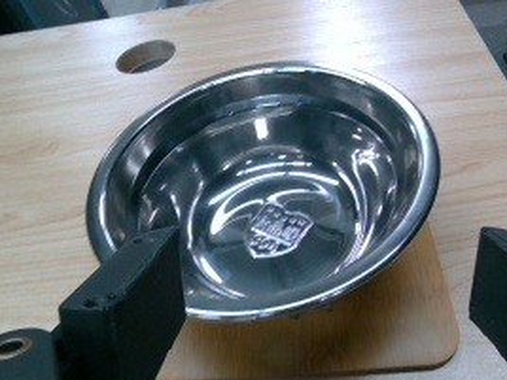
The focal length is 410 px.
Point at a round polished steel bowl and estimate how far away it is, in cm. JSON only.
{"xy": [279, 161], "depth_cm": 20.6}
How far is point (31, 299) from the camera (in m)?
0.197
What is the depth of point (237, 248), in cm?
19.0
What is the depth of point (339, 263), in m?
0.176
